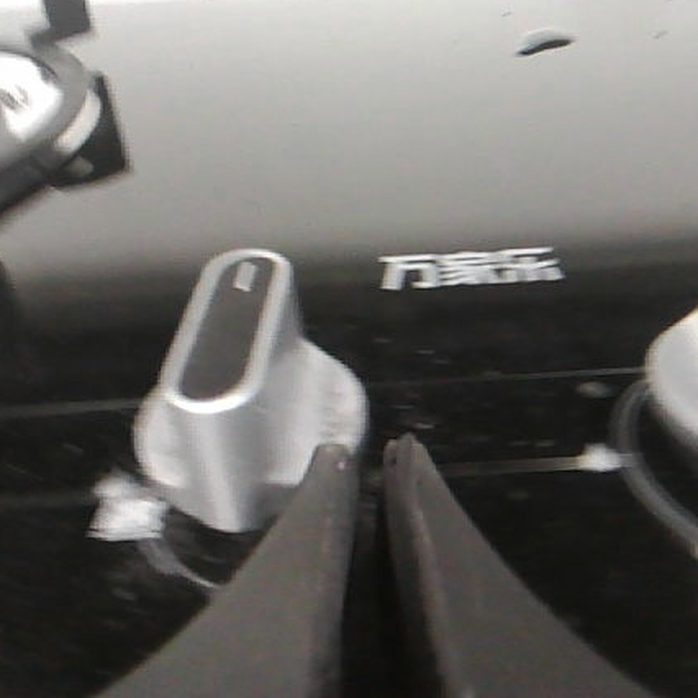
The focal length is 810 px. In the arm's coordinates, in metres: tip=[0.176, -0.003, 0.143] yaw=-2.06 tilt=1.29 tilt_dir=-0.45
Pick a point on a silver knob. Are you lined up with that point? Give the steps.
Silver knob: at (240, 387)
Spot straight below the gripper: (388, 630)
Error right in the image ≈ -0.020 m
Error up in the image ≈ 0.018 m
Image right, in the arm's axes = (cos(yaw), sin(yaw)) = (cos(-2.06), sin(-2.06)) = (-0.470, -0.883)
Image up, in the arm's axes = (-sin(yaw), cos(yaw)) = (0.883, -0.470)
Move = error right × image right + error up × image up = -0.020 × (-0.470, -0.883) + 0.018 × (0.883, -0.470) = (0.025, 0.009) m
Goal = tip + move = (0.176, -0.003) + (0.025, 0.009) = (0.201, 0.006) m
Distance to move = √(0.025² + 0.009²) = 0.027 m
Lined up (within 0.02 m)? 0.027 ≥ 0.02, so no
